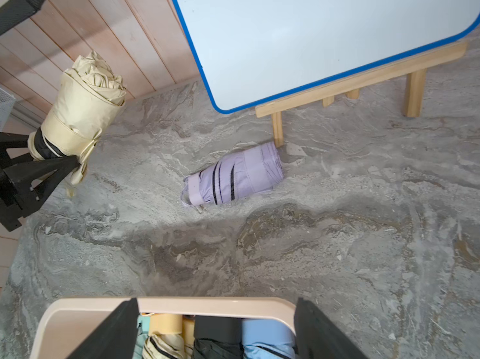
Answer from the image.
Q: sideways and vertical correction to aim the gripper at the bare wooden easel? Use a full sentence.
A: Lining up the fingers on the bare wooden easel means moving them 217 millimeters to the right and 94 millimeters up.
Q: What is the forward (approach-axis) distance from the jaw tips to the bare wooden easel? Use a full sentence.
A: The bare wooden easel lies ahead of the gripper tips, along the gripper axis, by 214 millimeters.
